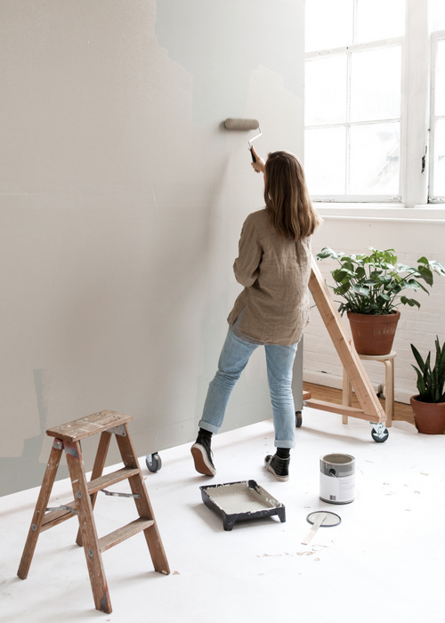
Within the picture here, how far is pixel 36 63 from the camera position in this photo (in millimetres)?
2111

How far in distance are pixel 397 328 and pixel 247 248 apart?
65.8 inches

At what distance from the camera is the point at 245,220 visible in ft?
9.02

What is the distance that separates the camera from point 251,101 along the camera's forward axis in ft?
9.25

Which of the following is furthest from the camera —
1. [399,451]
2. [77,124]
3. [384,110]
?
[384,110]

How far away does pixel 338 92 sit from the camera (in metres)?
4.05

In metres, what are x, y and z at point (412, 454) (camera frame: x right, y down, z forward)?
(0.90, 0.68, 2.93)

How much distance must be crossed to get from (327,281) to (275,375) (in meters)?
1.60

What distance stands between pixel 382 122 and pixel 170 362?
86.2 inches

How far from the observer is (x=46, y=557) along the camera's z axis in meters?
2.08

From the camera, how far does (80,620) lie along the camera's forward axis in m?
1.74

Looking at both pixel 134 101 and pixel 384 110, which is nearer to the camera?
pixel 134 101

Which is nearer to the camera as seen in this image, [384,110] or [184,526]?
[184,526]

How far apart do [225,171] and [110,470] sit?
1429 millimetres

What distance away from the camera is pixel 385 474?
8.87 feet

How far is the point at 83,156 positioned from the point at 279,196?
0.76 m

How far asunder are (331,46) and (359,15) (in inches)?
9.8

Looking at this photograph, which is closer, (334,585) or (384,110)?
(334,585)

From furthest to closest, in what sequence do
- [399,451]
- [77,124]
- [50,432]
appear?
[399,451] > [77,124] > [50,432]

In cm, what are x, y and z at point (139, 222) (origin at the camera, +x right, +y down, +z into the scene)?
(-33, -36, 247)

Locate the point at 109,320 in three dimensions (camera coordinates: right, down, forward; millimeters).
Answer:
(-450, 37, 2439)

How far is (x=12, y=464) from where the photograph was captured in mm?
2229

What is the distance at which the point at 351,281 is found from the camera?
3627mm
